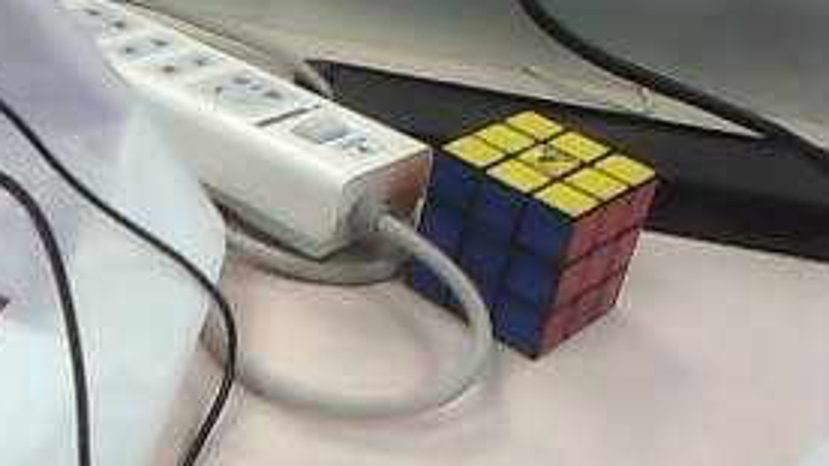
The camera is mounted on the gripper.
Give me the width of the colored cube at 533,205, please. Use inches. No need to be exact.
3 inches
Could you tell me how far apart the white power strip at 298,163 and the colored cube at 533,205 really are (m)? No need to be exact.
Just about 0.08 meters.
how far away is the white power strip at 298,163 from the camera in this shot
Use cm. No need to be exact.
48 centimeters.
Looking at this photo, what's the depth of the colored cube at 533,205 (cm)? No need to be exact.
45 centimeters, roughly.
